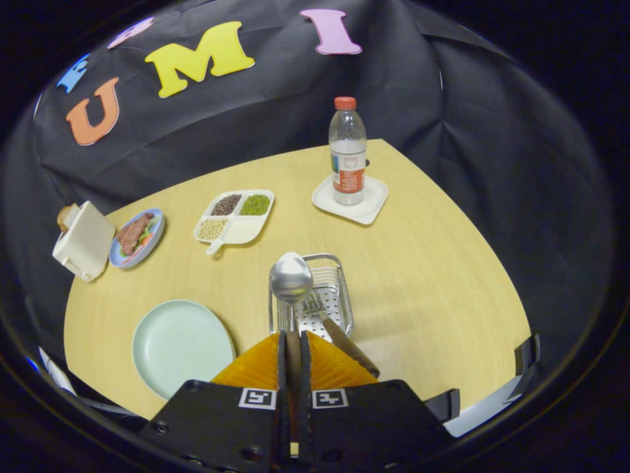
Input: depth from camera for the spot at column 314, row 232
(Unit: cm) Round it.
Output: 38 centimetres.
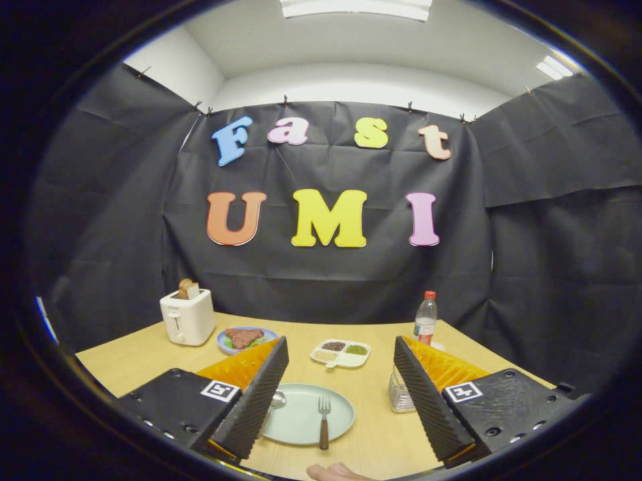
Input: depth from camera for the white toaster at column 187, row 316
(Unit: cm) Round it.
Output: 48 centimetres.
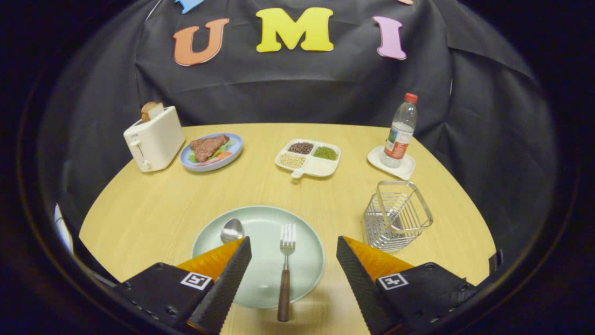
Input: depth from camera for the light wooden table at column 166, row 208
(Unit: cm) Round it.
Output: 30 centimetres.
